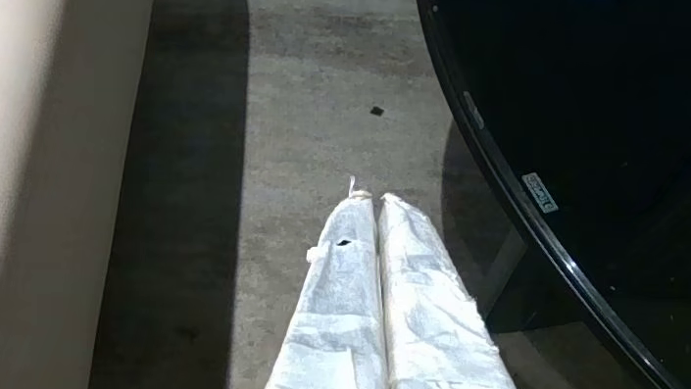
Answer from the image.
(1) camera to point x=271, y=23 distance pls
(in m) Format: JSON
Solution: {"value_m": 1.030}
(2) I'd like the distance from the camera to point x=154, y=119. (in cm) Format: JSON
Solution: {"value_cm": 88.5}
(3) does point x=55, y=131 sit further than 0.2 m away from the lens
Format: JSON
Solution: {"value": true}
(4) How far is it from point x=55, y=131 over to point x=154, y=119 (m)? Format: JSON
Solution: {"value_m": 0.512}
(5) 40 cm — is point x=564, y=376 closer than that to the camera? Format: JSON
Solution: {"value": false}
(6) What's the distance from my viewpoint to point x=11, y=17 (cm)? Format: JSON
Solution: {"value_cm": 36.7}
